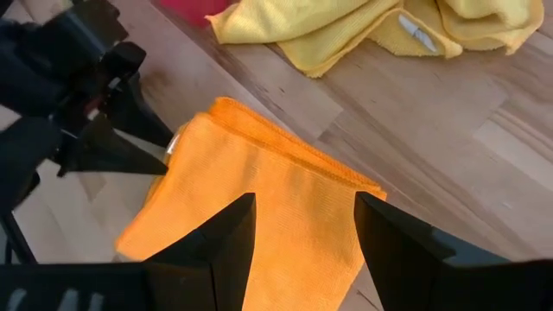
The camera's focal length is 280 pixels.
How far sideways must you move the gripper to be aligned with the small white tag at (175, 138)? No need to be exact. left: 11 centimetres
Sideways, where's the towel at (237, 155) compared to the fingertips? No need to be exact. left: 5 centimetres
How far must I push the gripper forward so the fingertips line up with the towel at (237, 155)? No need to be exact. 13 centimetres
